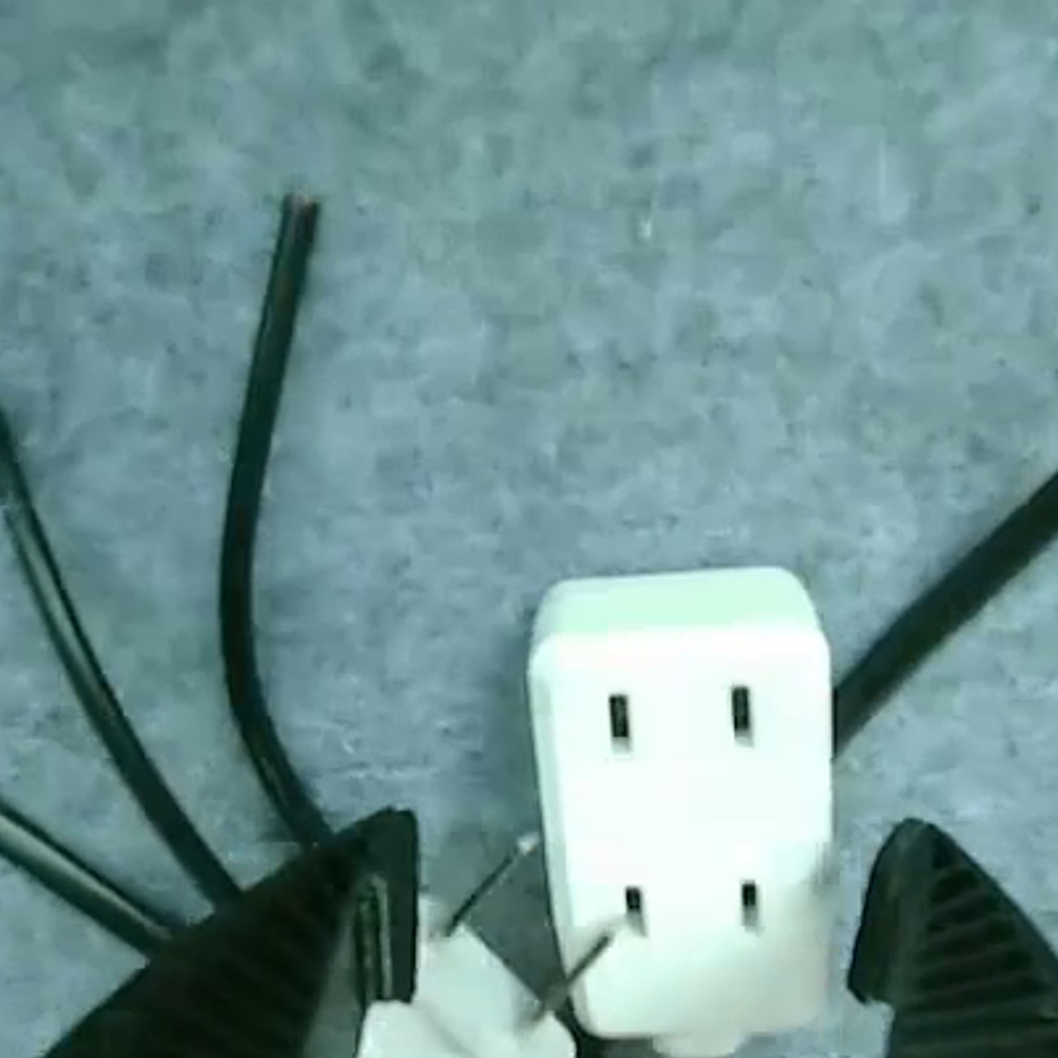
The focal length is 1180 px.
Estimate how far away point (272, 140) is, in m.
0.128
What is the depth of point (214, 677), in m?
0.152
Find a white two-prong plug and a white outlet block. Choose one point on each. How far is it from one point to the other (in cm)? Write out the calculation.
White two-prong plug: at (477, 1011), depth ≈ 14.7 cm
White outlet block: at (680, 793), depth ≈ 13.1 cm
Gap in the image plane ≈ 3.7 cm
Depth gap = 14.7 − 13.1 = 1.6 cm
Total distance = √(gap in the image plane² + depth gap²) = √(3.7² + 1.6²) = 4.0 cm
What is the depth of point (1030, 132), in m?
0.126
